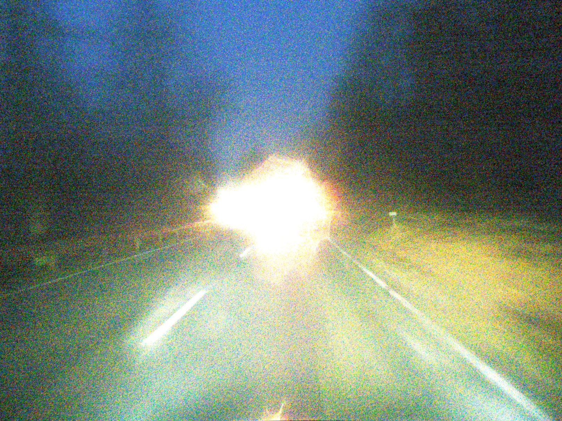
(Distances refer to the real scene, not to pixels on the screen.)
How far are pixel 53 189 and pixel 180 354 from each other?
16027mm

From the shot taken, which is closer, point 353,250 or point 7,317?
point 7,317

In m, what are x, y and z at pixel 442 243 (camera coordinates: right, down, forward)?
(4.46, 0.87, 15.49)

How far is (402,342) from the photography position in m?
6.80

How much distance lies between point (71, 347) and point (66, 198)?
1524cm

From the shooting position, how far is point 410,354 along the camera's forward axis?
628 centimetres

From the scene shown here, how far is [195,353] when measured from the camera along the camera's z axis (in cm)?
634

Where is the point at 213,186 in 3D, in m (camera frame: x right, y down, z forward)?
(-7.22, -2.47, 60.85)

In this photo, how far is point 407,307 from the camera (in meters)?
9.19

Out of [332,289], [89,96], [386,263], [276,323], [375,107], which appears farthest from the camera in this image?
[375,107]

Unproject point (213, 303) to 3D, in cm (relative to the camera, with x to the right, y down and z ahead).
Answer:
(-114, 152, 976)

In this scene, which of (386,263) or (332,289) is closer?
(332,289)

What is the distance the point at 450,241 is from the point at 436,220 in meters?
9.95

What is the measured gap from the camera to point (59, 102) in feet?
78.9

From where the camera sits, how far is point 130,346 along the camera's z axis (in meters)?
6.68

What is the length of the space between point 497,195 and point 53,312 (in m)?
16.2

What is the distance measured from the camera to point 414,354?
20.7 ft

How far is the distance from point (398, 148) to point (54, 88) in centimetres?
2287

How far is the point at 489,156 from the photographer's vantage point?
2004 cm

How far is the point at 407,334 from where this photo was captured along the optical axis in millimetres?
7208

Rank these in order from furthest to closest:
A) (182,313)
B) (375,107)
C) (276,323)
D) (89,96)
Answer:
1. (375,107)
2. (89,96)
3. (182,313)
4. (276,323)

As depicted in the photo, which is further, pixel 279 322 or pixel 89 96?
pixel 89 96

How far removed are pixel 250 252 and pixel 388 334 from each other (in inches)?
551
